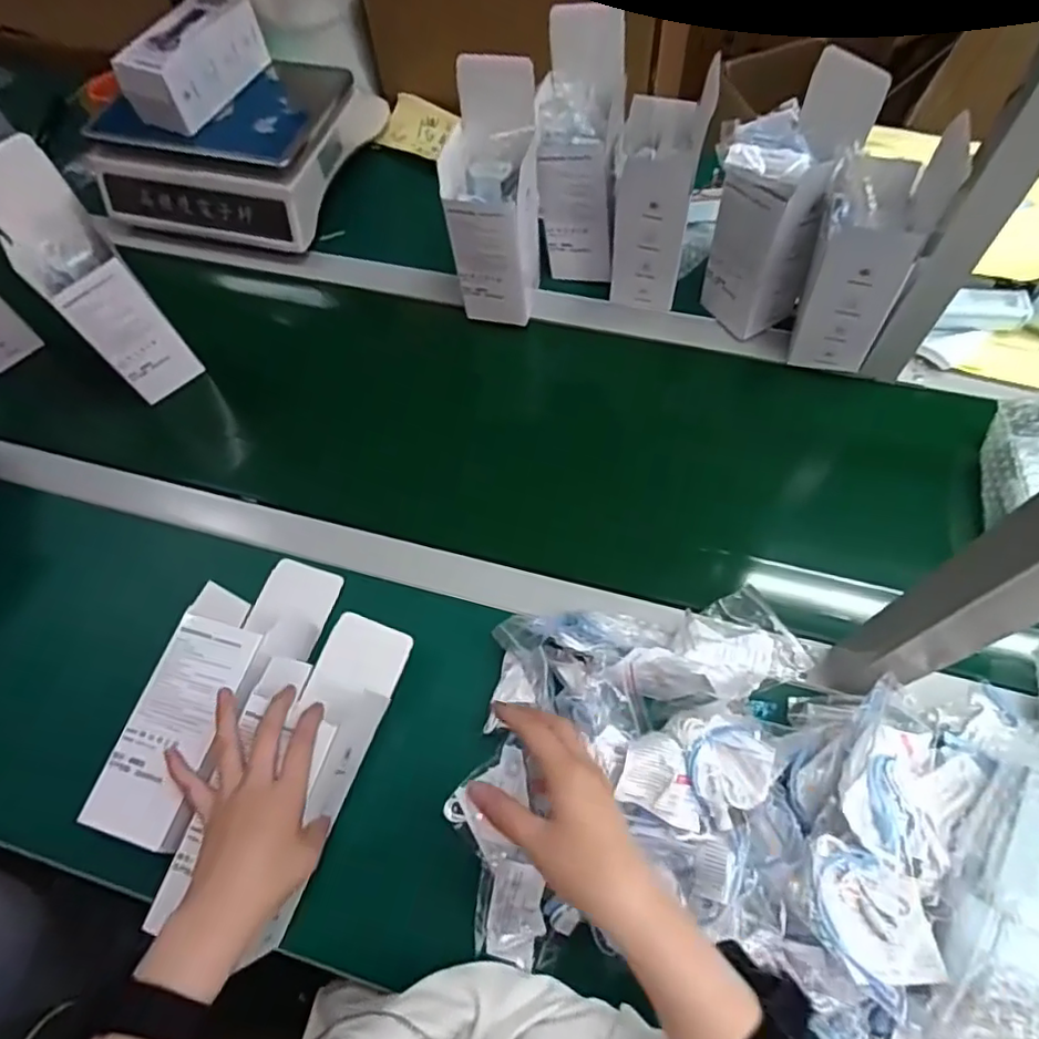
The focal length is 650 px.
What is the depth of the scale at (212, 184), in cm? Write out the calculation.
Endpoints: (86, 156), (387, 106)
True span ~ 39.3 cm
Span in pixels = sqrt((387 - 86)**2 + (156 - 106)**2) = 305 px
Depth = focal length * true span / span in pixels = 650 * 39.3 / 305 = 83.8 cm
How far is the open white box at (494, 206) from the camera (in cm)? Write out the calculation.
Endpoints: (483, 54), (492, 323)
True span ~ 27.1 cm
Span in pixels = sqrt((492 - 483)**2 + (323 - 54)**2) = 269 px
Depth = focal length * true span / span in pixels = 650 * 27.1 / 269 = 65.5 cm
